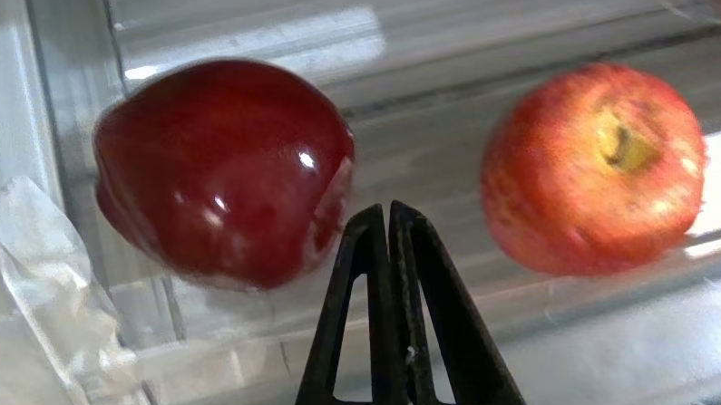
(1) Where along the depth axis is the dark red apple at (225, 171), counting from the camera? A rough figure will do.
Solution: 177 millimeters
(2) I'd like to know the width of the orange-red apple at (593, 167). A rough figure will do.
Solution: 71 millimeters
(3) How far is the orange-red apple at (593, 167) from the dark red apple at (225, 171)? A rough figure will do.
Solution: 114 millimeters
(4) Can you tell how far the orange-red apple at (593, 167) is from the camera? A rough figure will do.
Solution: 186 millimeters
